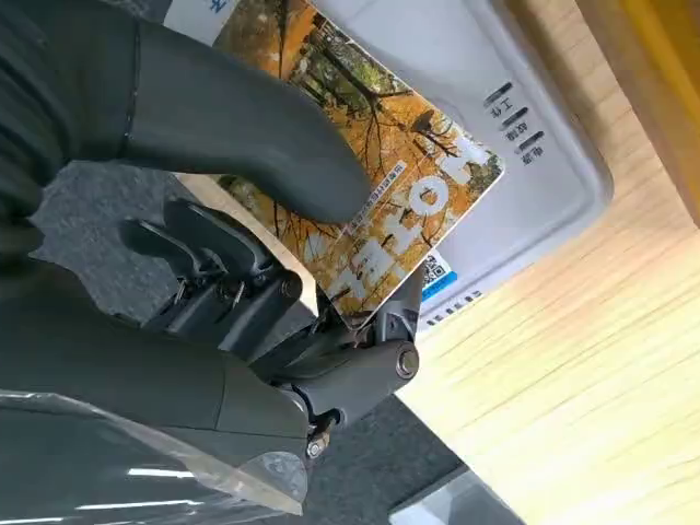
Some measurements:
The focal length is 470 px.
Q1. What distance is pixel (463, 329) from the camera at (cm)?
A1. 17.6 centimeters.

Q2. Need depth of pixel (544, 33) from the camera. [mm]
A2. 133 millimeters.

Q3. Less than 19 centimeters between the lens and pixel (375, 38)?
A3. Yes.

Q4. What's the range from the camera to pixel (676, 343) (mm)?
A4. 169 millimeters.

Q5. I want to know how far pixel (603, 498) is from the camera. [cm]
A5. 20.2 centimeters.

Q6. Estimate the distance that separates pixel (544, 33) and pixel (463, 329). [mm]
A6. 101 millimeters.

